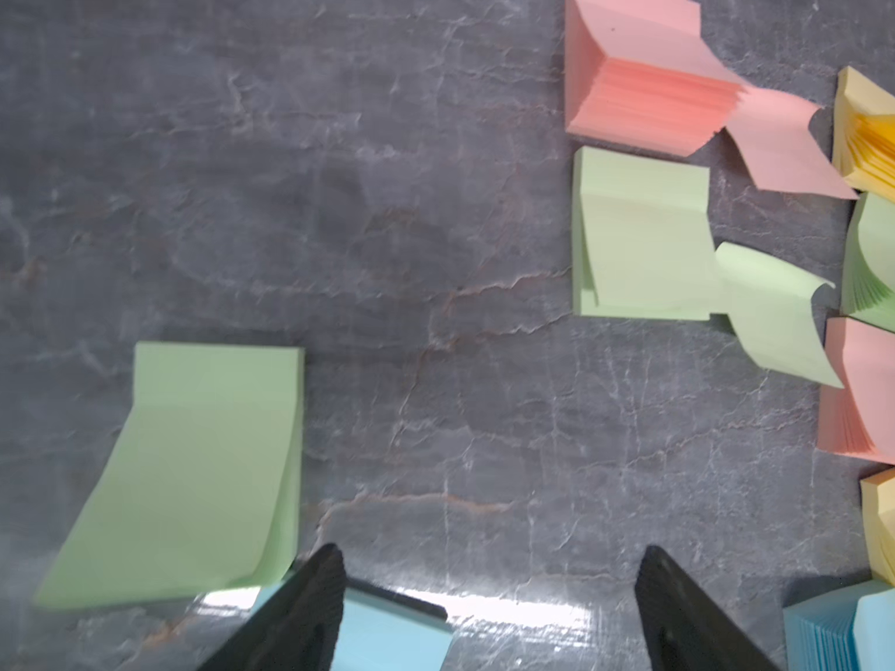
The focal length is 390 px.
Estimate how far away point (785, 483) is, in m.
0.223
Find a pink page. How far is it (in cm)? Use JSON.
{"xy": [769, 122], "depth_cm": 23.1}
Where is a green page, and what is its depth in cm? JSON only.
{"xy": [186, 525], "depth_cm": 11.1}
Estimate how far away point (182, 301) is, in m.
0.144
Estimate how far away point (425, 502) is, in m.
0.165
